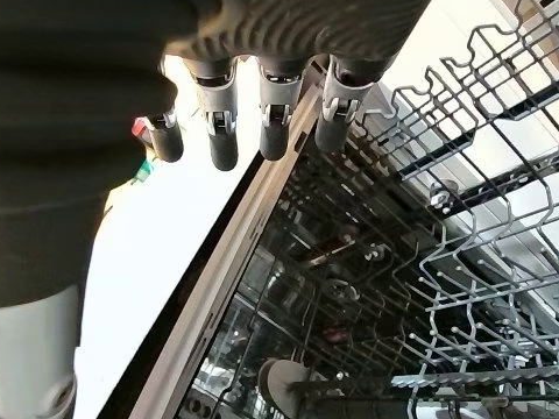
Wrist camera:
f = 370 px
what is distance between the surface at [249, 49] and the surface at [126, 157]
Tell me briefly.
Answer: roughly 3.9 centimeters
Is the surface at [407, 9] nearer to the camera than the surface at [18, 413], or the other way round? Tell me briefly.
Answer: Pretty sure it's the surface at [18, 413].
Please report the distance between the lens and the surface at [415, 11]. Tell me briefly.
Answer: About 8.4 centimeters.
